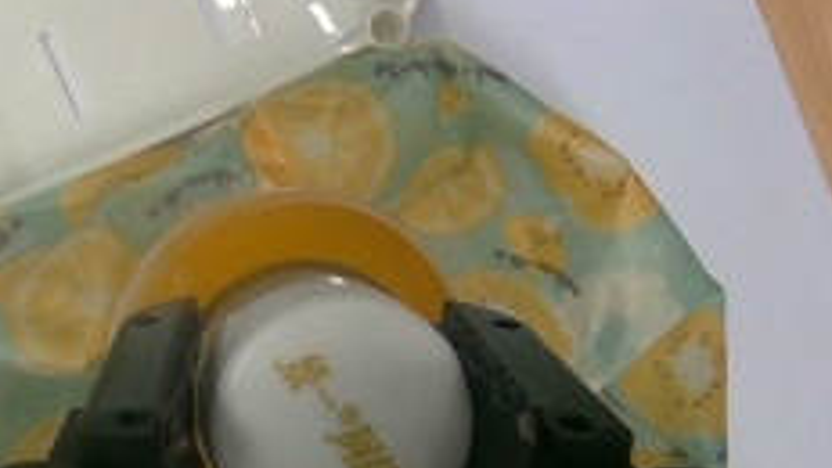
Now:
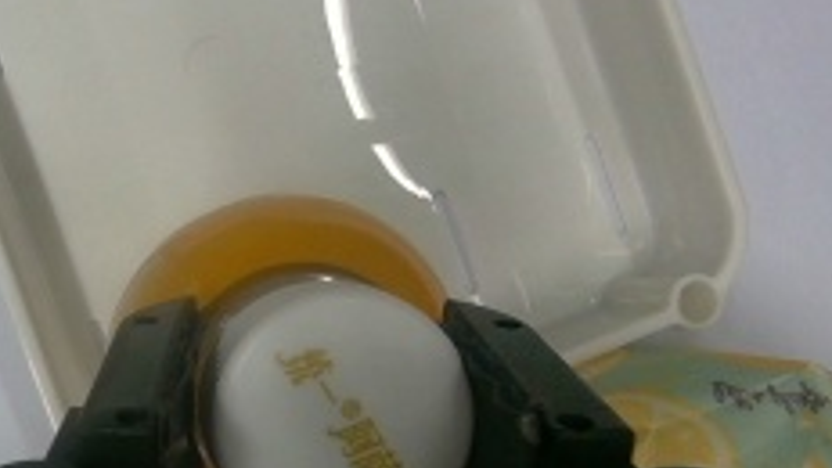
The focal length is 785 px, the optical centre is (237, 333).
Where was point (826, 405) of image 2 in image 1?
[455, 70]
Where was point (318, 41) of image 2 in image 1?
out of view
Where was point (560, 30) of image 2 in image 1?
out of view
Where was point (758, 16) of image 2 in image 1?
out of view
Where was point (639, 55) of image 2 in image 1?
out of view
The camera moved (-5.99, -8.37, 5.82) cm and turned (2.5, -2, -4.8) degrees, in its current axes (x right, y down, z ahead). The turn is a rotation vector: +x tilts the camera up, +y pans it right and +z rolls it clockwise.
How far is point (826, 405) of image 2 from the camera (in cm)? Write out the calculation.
Match in image 1: (455, 70)
Lens distortion: small
Corrected for the turn = (455, 70) rotated by (-2.5, 2, 4.8) degrees = (502, 125)
Disparity in x = 502 - 826 = -324 px
Pixels from centre = 502 - 237 = 265 px
Depth = (focal length * move right - pixels from centre * move ahead) / disparity = (785 * (-5.99) - 265 * 5.82) / (-324) = (-4702.15 - 1542.3) / (-324) = -6244.45 / (-324) = 19.3 cm
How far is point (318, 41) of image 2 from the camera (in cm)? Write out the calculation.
Match in image 1: out of view, so can't triangulate
Depth by eye ~ 24.7 cm
